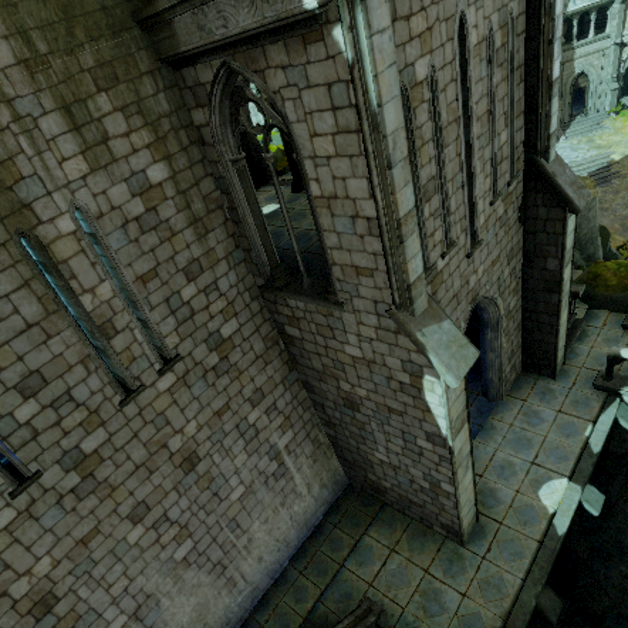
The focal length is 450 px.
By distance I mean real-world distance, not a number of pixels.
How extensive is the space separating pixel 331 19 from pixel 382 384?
664cm

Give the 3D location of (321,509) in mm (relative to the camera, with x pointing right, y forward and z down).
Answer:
(192, 13262, 5782)

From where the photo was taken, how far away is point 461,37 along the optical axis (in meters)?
8.74

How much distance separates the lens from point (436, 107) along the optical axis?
8.44 meters

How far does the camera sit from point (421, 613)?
35.6 ft

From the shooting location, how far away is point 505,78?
404 inches

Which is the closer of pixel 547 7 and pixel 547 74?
pixel 547 7

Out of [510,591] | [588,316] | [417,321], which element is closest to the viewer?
[417,321]

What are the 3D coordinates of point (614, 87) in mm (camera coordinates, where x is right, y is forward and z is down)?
(25290, 41718, -19148)

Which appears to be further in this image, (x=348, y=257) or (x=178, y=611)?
(x=178, y=611)

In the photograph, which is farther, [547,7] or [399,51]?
[547,7]

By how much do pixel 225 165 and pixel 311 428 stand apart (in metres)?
7.32

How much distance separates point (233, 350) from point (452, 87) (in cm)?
678

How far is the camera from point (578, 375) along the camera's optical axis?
15.5 metres

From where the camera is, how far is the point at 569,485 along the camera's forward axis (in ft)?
41.4

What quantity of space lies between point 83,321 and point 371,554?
9583 millimetres

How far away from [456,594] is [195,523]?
6526mm

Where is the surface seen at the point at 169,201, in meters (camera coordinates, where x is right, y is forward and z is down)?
(-2.74, 8.44, -2.11)

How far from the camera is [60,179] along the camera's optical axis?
272 inches

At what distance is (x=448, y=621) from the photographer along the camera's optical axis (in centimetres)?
1061

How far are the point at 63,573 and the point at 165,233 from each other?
664cm

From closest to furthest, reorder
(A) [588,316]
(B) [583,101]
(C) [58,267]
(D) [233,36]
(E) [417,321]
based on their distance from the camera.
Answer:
(D) [233,36] → (C) [58,267] → (E) [417,321] → (A) [588,316] → (B) [583,101]

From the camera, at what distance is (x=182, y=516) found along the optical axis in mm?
9735
